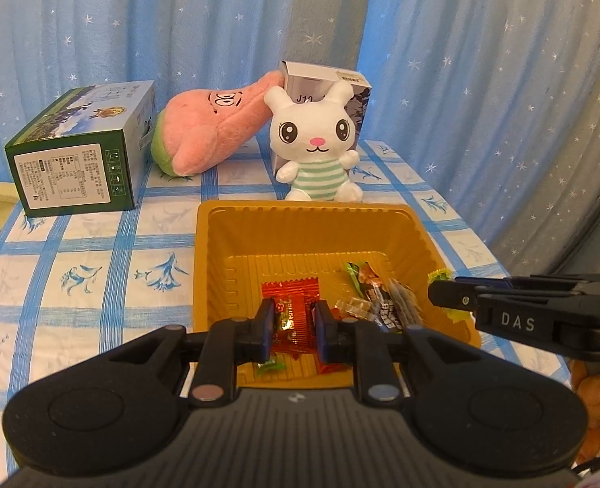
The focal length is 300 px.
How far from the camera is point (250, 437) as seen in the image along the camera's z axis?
0.048 m

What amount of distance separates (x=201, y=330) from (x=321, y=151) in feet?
0.927

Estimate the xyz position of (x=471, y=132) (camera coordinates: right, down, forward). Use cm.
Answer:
(45.9, -29.3, 66.7)

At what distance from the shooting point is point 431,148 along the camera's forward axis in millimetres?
728

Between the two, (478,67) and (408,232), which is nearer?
(408,232)

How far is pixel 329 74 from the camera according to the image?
419mm

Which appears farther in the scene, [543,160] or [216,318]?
[543,160]

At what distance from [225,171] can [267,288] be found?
38.3 cm

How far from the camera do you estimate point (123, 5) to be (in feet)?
1.396

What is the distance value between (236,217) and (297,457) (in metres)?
0.307

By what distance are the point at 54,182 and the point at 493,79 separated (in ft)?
3.045

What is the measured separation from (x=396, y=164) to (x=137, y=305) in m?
0.584

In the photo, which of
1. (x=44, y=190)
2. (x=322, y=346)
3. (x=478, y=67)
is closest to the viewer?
(x=322, y=346)

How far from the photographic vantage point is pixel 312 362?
0.285 metres

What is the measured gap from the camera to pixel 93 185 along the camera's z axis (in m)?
0.342

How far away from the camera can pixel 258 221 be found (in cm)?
34.4

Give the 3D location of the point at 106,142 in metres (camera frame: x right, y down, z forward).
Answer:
(-0.248, -0.128, 0.311)

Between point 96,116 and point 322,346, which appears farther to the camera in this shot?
point 96,116

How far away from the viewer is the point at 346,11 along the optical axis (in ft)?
1.538

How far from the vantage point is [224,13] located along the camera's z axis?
50.8cm

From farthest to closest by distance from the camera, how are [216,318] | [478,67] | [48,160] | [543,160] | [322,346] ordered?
1. [543,160]
2. [478,67]
3. [48,160]
4. [216,318]
5. [322,346]

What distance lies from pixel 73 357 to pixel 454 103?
0.884m

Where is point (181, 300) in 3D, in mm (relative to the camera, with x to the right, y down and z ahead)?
(-131, 62, 309)
